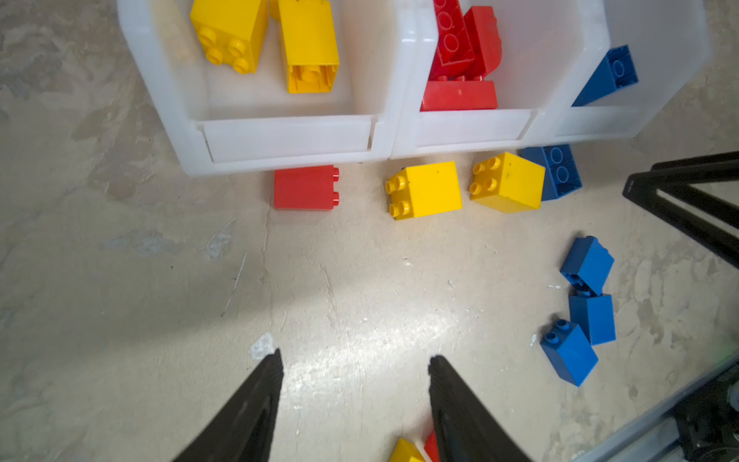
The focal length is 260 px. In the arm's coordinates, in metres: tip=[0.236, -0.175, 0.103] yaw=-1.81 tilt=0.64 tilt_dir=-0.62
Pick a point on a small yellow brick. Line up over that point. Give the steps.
Small yellow brick: pixel (229, 23)
Going straight down, the gripper lands at: (326, 318)
Offset right in the picture ~ -0.062 m
Offset up in the picture ~ 0.160 m
Picture right, in the arm's axes = (cos(yaw), sin(yaw)) = (cos(-1.81), sin(-1.81)) = (-0.237, -0.972)
Picture up, in the arm's axes = (-sin(yaw), cos(yaw)) = (0.972, -0.237)
Move = offset right * picture right + offset up * picture up = -0.062 * (-0.237, -0.972) + 0.160 * (0.972, -0.237) = (0.170, 0.022) m
Goal = tip + move = (0.236, -0.175) + (0.170, 0.022) = (0.406, -0.153) m
Length of the move = sqrt(0.170**2 + 0.022**2) = 0.171 m
Lined up before moving (within 0.02 m)? 0.171 >= 0.02, so no
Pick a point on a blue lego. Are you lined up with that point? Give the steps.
Blue lego: pixel (565, 345)
Going straight down, the gripper lands at: (326, 318)
Offset right in the picture ~ 0.196 m
Offset up in the picture ~ -0.028 m
Picture right, in the arm's axes = (cos(yaw), sin(yaw)) = (cos(-1.81), sin(-1.81)) = (-0.237, -0.972)
Picture up, in the arm's axes = (-sin(yaw), cos(yaw)) = (0.972, -0.237)
Move = offset right * picture right + offset up * picture up = 0.196 * (-0.237, -0.972) + (-0.028) * (0.972, -0.237) = (-0.074, -0.184) m
Goal = tip + move = (0.236, -0.175) + (-0.074, -0.184) = (0.162, -0.359) m
Length of the move = sqrt((-0.074)**2 + (-0.184)**2) = 0.198 m
Lined up (within 0.02 m)? 0.198 >= 0.02, so no
